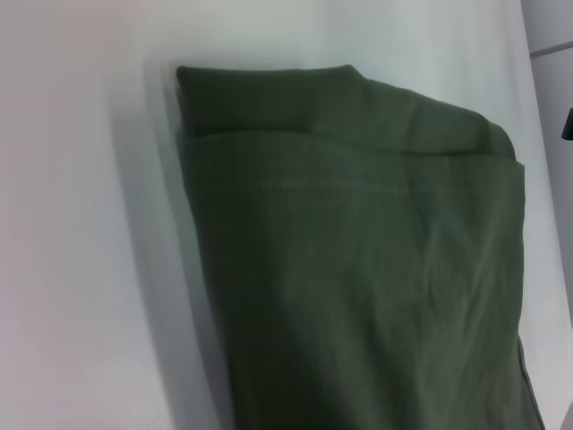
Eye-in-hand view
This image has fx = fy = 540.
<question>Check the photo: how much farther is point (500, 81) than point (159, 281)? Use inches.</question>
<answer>13.9</answer>
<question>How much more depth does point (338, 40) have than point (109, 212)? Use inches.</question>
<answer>4.5</answer>
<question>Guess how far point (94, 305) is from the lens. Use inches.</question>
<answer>7.8</answer>
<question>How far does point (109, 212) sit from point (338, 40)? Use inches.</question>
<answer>7.2</answer>
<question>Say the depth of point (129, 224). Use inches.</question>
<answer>8.4</answer>
